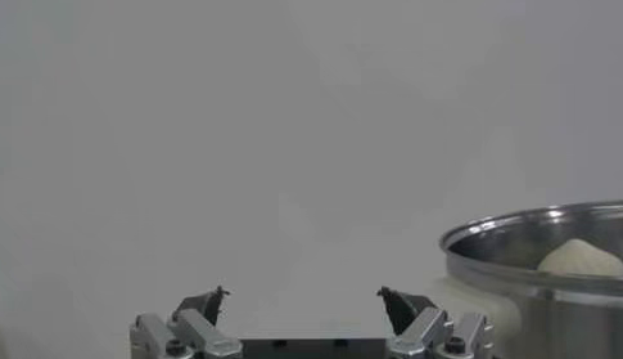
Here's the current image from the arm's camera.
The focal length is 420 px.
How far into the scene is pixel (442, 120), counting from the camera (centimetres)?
approximately 63.7cm
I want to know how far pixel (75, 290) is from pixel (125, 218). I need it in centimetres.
approximately 13.5cm
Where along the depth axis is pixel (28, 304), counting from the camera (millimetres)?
approximately 591mm
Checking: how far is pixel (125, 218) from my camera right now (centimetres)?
approximately 59.8cm
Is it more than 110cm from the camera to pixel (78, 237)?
no
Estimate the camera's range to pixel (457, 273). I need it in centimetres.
approximately 33.6cm
